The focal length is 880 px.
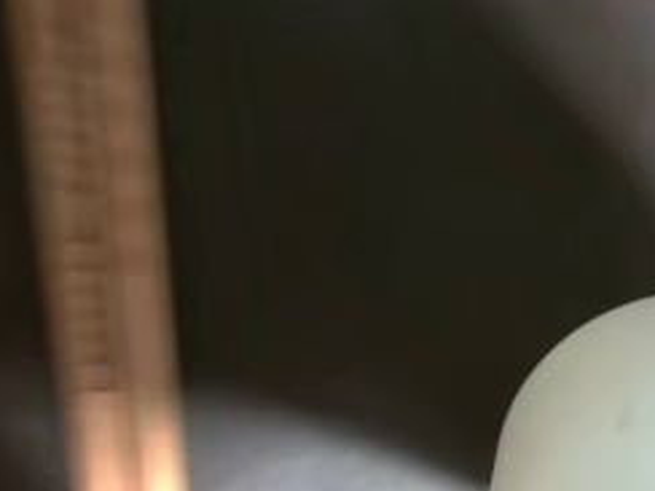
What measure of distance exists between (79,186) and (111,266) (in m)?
0.013

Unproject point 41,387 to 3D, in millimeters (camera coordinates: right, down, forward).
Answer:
(-43, 22, 139)

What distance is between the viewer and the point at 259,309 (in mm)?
143

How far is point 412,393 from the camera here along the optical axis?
146 millimetres

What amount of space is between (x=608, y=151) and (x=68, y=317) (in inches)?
3.63

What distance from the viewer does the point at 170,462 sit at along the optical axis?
0.140 metres

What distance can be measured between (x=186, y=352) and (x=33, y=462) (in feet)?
0.094

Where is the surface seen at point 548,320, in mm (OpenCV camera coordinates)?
(39, 13, 149)

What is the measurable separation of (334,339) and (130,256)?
0.112 ft

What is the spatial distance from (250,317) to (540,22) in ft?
0.224

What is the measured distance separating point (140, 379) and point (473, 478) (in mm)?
58

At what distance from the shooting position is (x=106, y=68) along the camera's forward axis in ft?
0.441

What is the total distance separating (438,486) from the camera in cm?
14.8

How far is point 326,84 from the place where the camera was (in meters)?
0.142

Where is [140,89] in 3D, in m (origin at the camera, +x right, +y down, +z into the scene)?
(-0.027, -0.022, 0.136)

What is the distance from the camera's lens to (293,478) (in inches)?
5.69

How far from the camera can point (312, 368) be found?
14.4cm

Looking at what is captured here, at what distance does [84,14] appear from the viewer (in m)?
0.134
